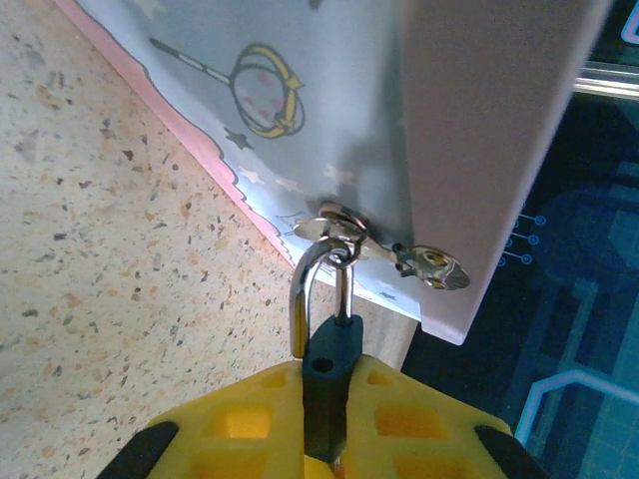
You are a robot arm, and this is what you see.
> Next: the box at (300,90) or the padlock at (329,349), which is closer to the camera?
the box
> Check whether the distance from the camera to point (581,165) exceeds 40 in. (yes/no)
no
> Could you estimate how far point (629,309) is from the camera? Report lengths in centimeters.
approx. 61.1 cm
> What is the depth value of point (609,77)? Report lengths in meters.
approx. 0.664 m
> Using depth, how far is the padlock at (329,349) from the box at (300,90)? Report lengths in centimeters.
approx. 5.6 cm
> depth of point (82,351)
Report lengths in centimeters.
approx. 8.8 cm
